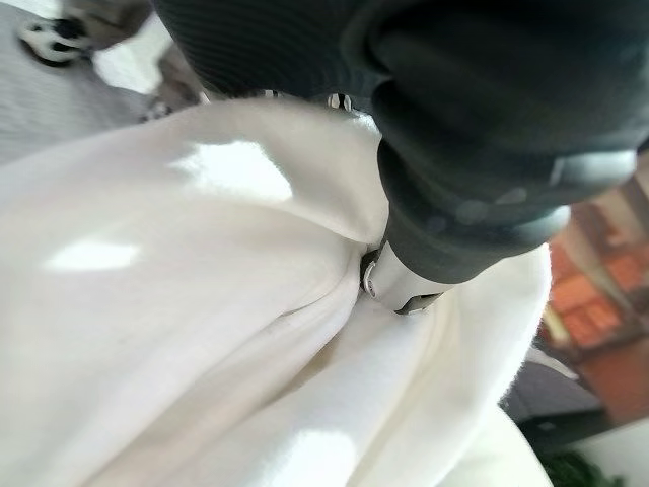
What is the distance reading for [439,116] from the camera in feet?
0.175

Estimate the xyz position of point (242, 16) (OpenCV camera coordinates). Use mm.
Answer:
(-22, -59, 77)

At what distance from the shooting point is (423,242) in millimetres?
77

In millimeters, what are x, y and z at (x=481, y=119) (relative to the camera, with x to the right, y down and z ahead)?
(23, -21, 48)

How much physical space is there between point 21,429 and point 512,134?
0.136 metres

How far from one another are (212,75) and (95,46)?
106.8 centimetres

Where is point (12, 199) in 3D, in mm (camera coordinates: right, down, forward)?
(-89, -17, 87)

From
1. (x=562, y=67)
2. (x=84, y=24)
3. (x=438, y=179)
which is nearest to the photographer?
(x=562, y=67)

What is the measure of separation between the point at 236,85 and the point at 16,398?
0.105 meters

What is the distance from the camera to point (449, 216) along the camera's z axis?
0.225 ft

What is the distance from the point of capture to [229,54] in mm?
70

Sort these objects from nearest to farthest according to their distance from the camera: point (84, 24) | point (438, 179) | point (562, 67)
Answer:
point (562, 67)
point (438, 179)
point (84, 24)

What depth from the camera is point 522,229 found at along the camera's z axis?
6.7 centimetres

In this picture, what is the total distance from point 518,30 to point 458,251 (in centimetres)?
4.3

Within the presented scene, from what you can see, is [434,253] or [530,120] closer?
[530,120]

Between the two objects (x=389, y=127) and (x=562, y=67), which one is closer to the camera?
(x=562, y=67)

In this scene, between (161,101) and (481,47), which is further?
(161,101)

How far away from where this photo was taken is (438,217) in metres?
0.070

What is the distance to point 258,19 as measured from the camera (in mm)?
76

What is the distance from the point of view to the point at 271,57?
0.068 meters

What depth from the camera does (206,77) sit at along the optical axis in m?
0.082
